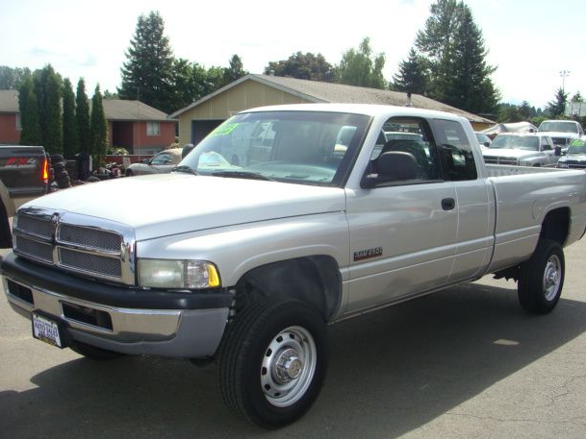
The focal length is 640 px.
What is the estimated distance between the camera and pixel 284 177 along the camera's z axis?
4495mm

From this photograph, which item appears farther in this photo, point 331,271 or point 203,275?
point 331,271

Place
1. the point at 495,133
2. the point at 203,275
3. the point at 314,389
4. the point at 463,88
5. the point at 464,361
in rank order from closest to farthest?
the point at 203,275 → the point at 314,389 → the point at 464,361 → the point at 495,133 → the point at 463,88

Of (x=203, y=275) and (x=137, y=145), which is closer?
(x=203, y=275)

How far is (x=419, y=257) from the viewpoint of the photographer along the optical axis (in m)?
4.81

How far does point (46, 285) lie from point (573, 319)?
5114mm

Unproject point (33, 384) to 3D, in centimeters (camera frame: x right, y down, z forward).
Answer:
(-184, 117, 459)

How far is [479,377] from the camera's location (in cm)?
487

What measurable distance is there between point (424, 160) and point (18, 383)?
11.4 ft

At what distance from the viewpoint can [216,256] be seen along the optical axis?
11.4ft

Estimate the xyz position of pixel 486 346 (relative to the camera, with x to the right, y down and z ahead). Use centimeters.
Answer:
(169, 111, 563)

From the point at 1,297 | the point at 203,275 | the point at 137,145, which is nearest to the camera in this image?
the point at 203,275

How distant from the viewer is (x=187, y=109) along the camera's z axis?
113 feet

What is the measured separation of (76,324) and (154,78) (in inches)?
3035

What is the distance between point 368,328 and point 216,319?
294 cm

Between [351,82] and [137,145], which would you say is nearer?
[137,145]

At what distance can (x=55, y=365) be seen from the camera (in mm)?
4964

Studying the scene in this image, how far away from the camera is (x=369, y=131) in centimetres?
460

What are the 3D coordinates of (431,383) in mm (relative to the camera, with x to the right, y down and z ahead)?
(1020, 1211, 4742)

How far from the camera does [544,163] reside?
1963 cm

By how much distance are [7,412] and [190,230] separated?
180cm

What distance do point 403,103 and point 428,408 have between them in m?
34.1

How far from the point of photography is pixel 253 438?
3.81 m
